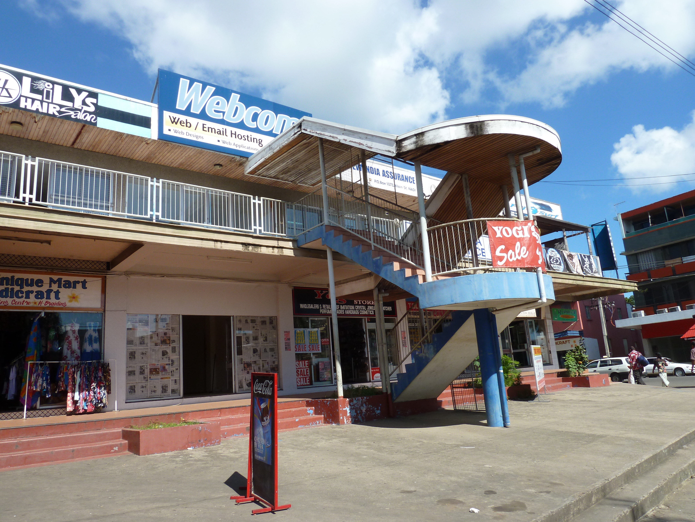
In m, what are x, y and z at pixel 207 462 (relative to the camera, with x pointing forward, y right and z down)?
(7.10, -2.09, 3.00)

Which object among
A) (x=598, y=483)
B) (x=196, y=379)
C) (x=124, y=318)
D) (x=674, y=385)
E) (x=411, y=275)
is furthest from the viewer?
(x=674, y=385)

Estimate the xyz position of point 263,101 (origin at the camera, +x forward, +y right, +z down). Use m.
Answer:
(14.38, -2.54, -4.81)

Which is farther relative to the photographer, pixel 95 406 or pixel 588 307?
pixel 588 307

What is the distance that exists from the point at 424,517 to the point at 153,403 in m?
9.41

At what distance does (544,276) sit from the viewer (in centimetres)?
916

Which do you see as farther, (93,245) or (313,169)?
(313,169)

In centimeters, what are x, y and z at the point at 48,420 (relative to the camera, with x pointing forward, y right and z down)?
(930, -583, 312)

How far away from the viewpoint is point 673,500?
18.3 feet

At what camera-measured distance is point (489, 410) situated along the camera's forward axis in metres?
9.74

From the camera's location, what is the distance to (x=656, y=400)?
1345 centimetres

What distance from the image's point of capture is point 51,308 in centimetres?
1100

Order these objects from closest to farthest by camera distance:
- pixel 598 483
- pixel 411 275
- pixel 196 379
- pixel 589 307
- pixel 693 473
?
1. pixel 598 483
2. pixel 693 473
3. pixel 411 275
4. pixel 196 379
5. pixel 589 307

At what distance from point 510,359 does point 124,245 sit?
11.8 metres

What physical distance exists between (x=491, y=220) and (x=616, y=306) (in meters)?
43.1

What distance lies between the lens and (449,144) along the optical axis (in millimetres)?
9023

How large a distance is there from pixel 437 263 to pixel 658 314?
32819 millimetres

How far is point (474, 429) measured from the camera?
9.47 meters

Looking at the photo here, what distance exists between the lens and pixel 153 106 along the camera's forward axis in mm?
12078

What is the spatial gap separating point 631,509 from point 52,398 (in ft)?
36.8

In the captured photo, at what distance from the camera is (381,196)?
17156 mm

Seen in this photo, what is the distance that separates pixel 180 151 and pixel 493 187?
26.7 ft

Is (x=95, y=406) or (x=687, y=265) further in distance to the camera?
(x=687, y=265)
